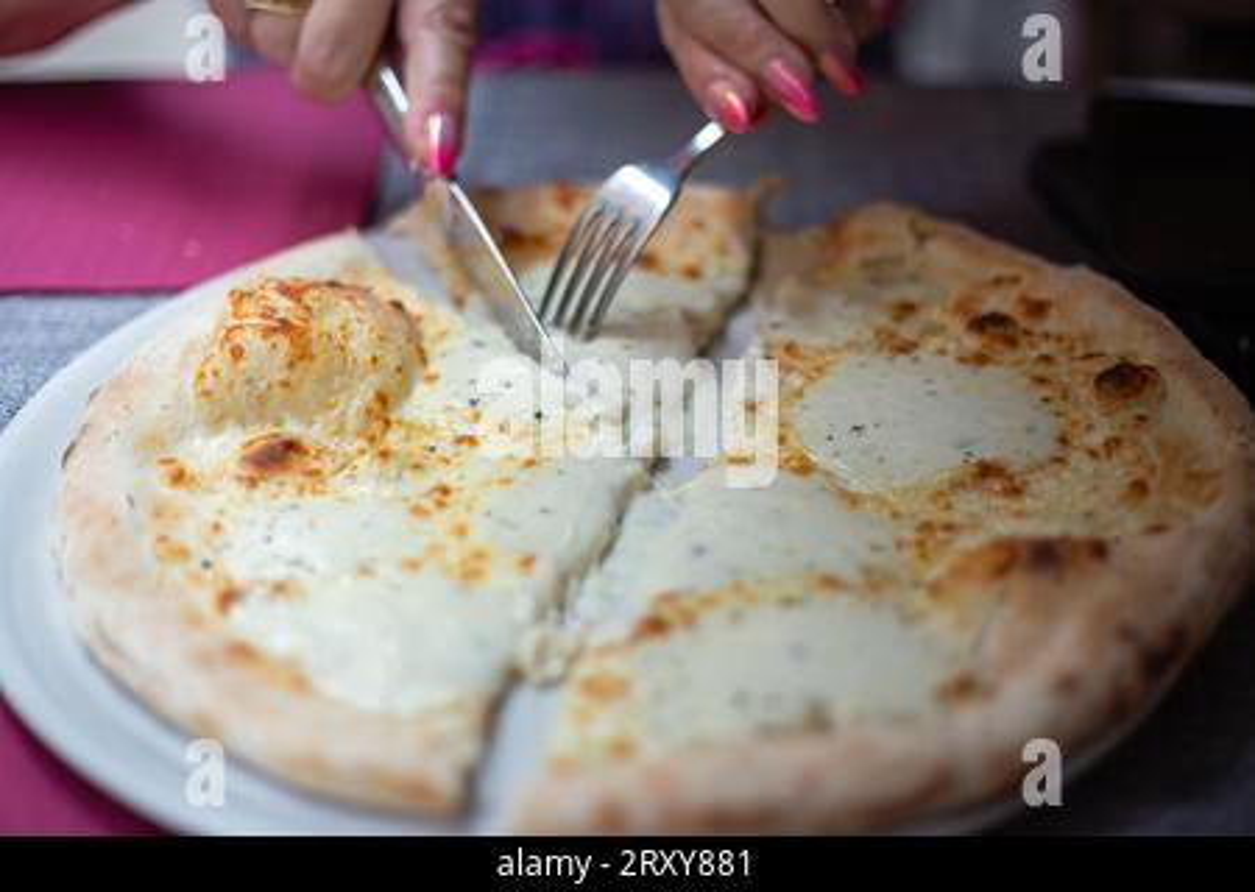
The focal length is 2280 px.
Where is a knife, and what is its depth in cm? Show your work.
Position in the image: (469, 235)
Opposite edges: (372, 73), (553, 372)
Size in pixels = sqrt((553 - 372)^2 + (372 - 73)^2) = 350 px
True size: about 10.9 cm
Distance from the camera = focal length * true size / size in pixels = 2280 * 10.9 / 350 = 71.0 cm
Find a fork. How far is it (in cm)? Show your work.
Position in the image: (617, 235)
Opposite edges: (550, 324), (712, 121)
Size in pixels = sqrt((712 - 550)^2 + (324 - 121)^2) = 260 px
True size: about 8.2 cm
Distance from the camera = focal length * true size / size in pixels = 2280 * 8.2 / 260 = 71.9 cm
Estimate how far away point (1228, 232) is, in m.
0.774
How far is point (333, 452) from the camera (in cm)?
64.8
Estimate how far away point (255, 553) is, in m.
0.603
